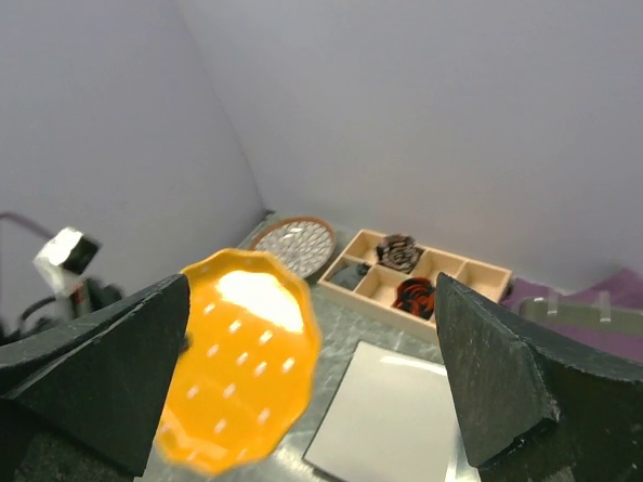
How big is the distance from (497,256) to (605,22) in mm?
413

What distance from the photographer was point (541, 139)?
1.895ft

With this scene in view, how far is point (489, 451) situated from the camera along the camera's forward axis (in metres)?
0.098

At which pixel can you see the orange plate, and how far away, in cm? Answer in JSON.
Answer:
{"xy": [236, 365], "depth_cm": 40.1}

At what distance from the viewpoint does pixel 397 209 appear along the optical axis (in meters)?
0.844

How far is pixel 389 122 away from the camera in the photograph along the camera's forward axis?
715mm

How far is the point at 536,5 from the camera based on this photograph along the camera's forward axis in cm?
48.0

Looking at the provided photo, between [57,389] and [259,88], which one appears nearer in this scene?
[57,389]

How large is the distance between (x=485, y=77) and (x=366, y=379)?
1.585ft

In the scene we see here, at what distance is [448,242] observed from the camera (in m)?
0.819

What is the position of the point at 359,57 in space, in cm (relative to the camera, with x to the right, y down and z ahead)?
(6.1, -29.0, 66.5)

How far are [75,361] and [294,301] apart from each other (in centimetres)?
31.8

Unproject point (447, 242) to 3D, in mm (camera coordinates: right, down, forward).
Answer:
(244, 2, 819)

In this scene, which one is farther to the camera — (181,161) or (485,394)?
(181,161)

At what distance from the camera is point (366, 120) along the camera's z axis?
74.3cm

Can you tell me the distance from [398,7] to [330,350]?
556mm

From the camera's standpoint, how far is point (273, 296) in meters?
0.415

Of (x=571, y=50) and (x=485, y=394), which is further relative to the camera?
(x=571, y=50)
